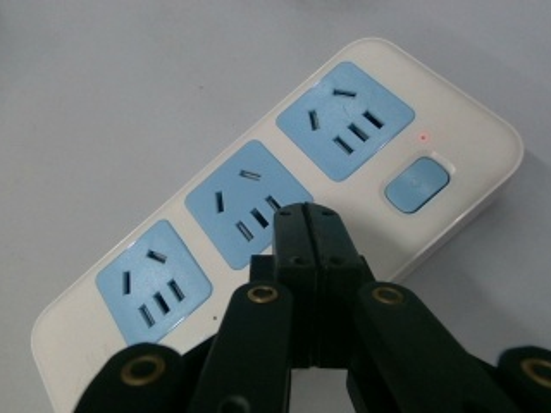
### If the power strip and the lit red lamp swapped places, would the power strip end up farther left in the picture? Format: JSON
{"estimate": "no"}

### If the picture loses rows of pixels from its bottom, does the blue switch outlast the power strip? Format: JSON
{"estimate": "yes"}

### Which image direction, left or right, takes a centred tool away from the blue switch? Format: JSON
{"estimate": "left"}

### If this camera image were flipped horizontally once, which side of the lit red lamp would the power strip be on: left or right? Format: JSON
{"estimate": "right"}

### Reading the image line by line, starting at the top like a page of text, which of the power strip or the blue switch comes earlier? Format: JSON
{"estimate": "the blue switch"}

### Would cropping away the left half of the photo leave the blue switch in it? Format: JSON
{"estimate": "yes"}

